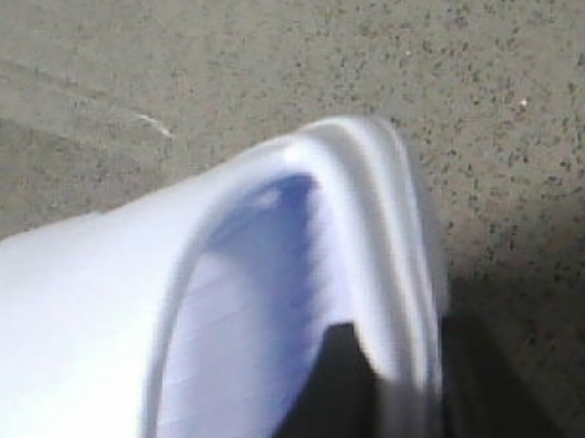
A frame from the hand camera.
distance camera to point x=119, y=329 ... 5.7 inches.
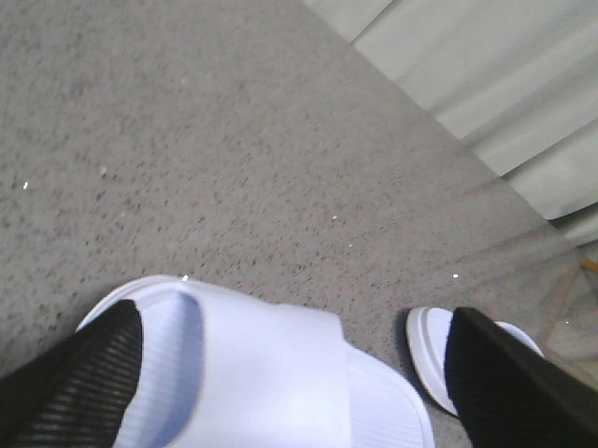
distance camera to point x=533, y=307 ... 24.9 inches.
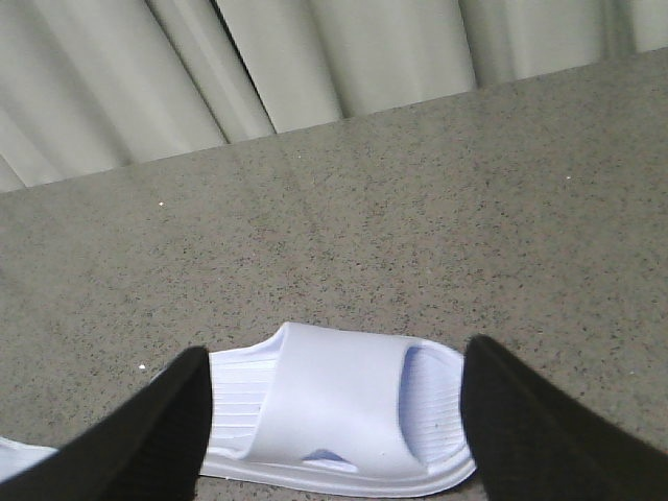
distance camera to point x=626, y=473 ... 2.5 inches.
